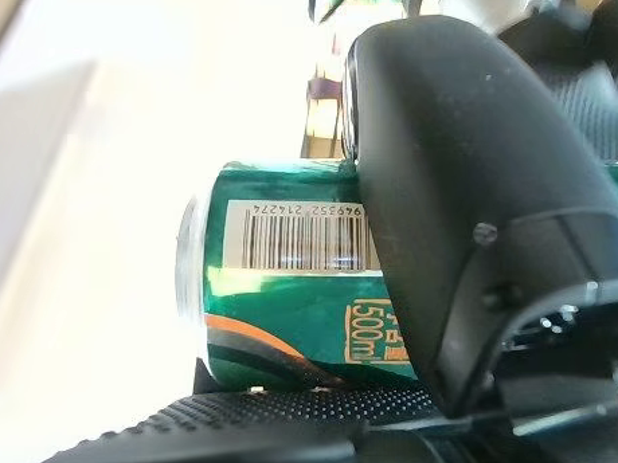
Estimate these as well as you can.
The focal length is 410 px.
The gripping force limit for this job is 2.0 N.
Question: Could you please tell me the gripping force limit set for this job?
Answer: 2.0 N

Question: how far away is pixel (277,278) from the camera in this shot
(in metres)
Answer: Around 0.068 metres

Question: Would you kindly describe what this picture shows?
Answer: A green drink can with a barcode and an orange stripe lies on its side among black gripper parts, against a bright, washed-out background.

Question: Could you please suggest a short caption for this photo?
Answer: Green can in a black gripper

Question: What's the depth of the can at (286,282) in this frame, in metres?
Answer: Around 0.068 metres

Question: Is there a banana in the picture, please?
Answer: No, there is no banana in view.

